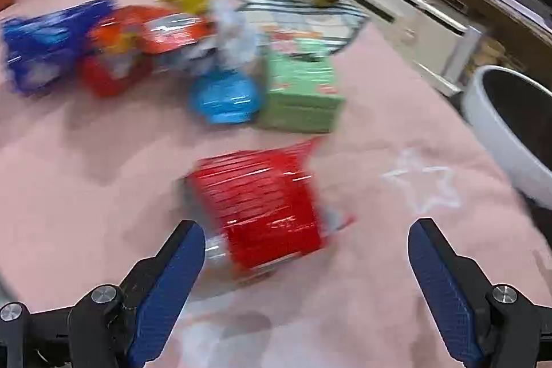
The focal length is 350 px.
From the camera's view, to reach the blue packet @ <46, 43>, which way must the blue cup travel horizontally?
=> left
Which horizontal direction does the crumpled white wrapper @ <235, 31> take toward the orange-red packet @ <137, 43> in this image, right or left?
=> left
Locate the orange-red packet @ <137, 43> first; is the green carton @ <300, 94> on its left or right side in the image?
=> right
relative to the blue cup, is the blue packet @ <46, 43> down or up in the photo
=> up
